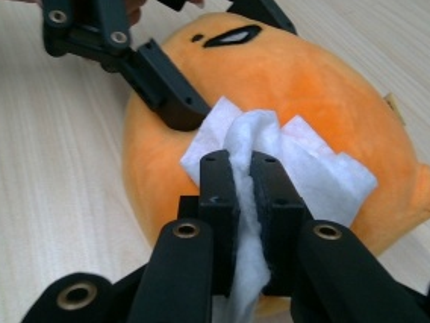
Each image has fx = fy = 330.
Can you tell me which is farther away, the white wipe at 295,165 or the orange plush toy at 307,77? The orange plush toy.
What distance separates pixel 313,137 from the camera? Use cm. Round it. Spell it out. Twelve centimetres.
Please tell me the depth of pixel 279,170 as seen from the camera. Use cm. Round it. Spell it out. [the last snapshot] Nine centimetres.
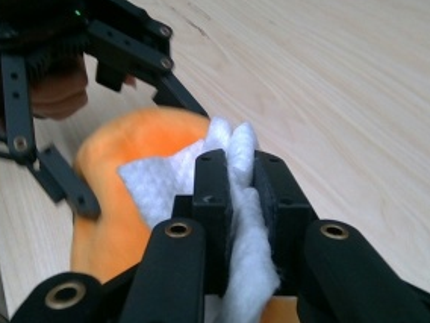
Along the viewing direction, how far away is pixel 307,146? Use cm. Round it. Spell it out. Twenty-seven centimetres.
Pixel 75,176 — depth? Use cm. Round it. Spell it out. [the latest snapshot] Fourteen centimetres.
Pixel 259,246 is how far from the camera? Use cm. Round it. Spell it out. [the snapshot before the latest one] Eight centimetres.
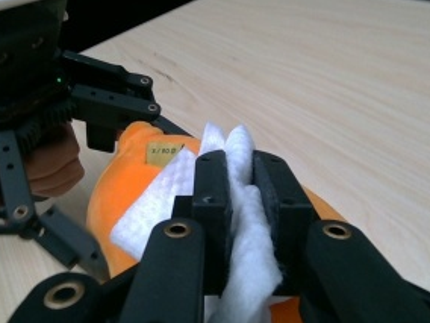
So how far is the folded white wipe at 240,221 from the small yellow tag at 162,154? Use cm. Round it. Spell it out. Five centimetres.
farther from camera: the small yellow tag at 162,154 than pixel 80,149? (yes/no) No.
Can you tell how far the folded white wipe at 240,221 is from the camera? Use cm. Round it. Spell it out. Nine centimetres.
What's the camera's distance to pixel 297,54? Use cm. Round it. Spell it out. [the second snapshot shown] Thirty-six centimetres.
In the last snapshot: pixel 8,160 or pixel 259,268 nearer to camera Pixel 259,268.
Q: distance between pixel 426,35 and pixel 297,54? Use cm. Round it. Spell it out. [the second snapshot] Fifteen centimetres.
